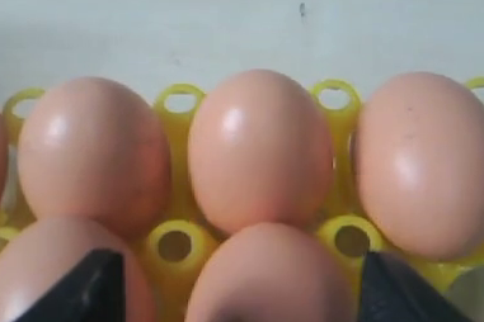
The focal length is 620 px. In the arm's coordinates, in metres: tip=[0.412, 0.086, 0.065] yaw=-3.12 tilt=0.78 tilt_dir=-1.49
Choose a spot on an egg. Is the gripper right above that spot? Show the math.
Egg: at (432, 164)
Spot straight below the gripper: (248, 306)
Offset right in the picture ~ 0.045 m
Offset up in the picture ~ 0.036 m
Picture right, in the arm's axes = (cos(yaw), sin(yaw)) = (cos(-3.12), sin(-3.12)) = (-1.000, -0.022)
Picture up, in the arm's axes = (-sin(yaw), cos(yaw)) = (0.022, -1.000)
Move = offset right * picture right + offset up * picture up = 0.045 * (-1.000, -0.022) + 0.036 * (0.022, -1.000) = (-0.044, -0.037) m
Target = tip + move = (0.412, 0.086) + (-0.044, -0.037) = (0.368, 0.049) m
Length of the move = sqrt((-0.044)**2 + (-0.037)**2) = 0.057 m
Lined up (within 0.02 m)? 0.057 >= 0.02, so no
